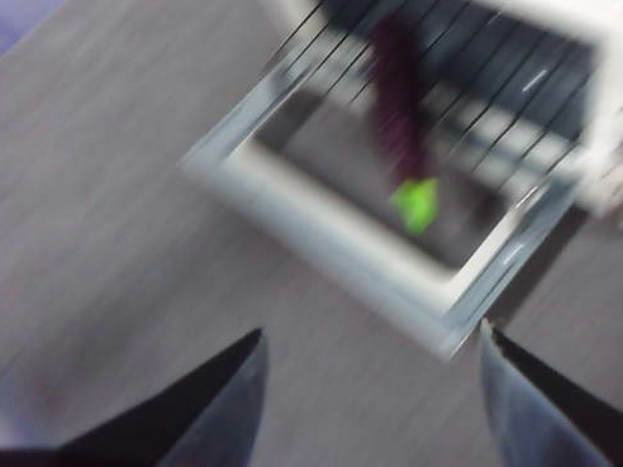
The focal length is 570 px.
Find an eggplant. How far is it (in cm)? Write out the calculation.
Pixel: (395, 75)
Endpoints: (376, 128), (422, 121)
Size in pixels = sqrt((422 - 376)^2 + (128 - 121)^2) = 47 px
Actual size ≈ 3.3 cm
Distance = focal length * actual size / size in pixels = 570 * 3.3 / 47 = 40.0 cm
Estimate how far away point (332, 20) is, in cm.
49.5
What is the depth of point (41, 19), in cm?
76.6
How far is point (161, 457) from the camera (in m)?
0.078
